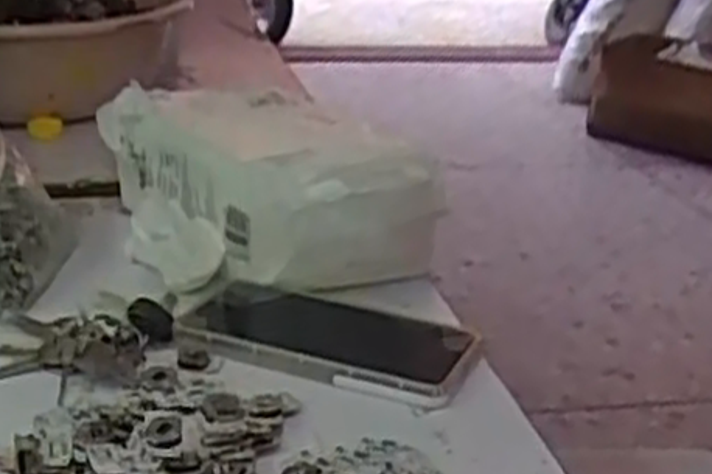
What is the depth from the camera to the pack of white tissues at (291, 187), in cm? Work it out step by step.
Opposite edges: (119, 185), (444, 194)
Physical size across the view ≈ 21.2 cm
Size in pixels = sqrt((444 - 119)^2 + (194 - 185)^2) = 325 px
Focal length ≈ 1120 px
Distance from the camera = focal length * physical size / size in pixels = 1120 * 21.2 / 325 = 73.1 cm
